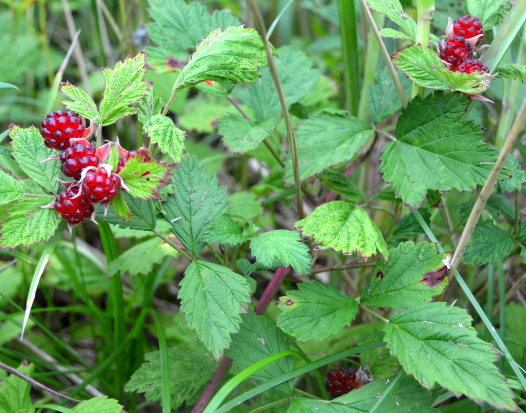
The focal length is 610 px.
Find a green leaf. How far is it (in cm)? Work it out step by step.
Pixel: (369, 399)
Opposite edges: (289, 406), (432, 396)
Size in the image = sqrt((432 - 289)**2 + (406 - 396)**2) = 143 px
Real size ~ 4.3 cm
Depth = focal length * real size / size in the image = 610 * 4.3 / 143 = 18.3 cm
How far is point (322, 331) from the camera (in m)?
0.183
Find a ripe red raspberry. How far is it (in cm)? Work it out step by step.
Pixel: (61, 128)
Opposite edges: (42, 137), (83, 119)
Size in the image = sqrt((83 - 42)**2 + (137 - 119)**2) = 45 px
Real size ~ 1.2 cm
Depth = focal length * real size / size in the image = 610 * 1.2 / 45 = 16.3 cm
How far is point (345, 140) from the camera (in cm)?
22.1
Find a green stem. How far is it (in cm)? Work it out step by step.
Pixel: (173, 246)
Opposite edges: (153, 230), (192, 260)
Size in the image = sqrt((192 - 153)**2 + (260 - 230)**2) = 49 px
Real size ~ 1.5 cm
Depth = focal length * real size / size in the image = 610 * 1.5 / 49 = 18.7 cm
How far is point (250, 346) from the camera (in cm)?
19.2
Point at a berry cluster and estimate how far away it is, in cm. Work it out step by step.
Pixel: (82, 166)
Opposite edges: (63, 110), (93, 215)
Size in the image = sqrt((93 - 63)**2 + (215 - 110)**2) = 109 px
Real size ~ 3.0 cm
Depth = focal length * real size / size in the image = 610 * 3.0 / 109 = 16.8 cm
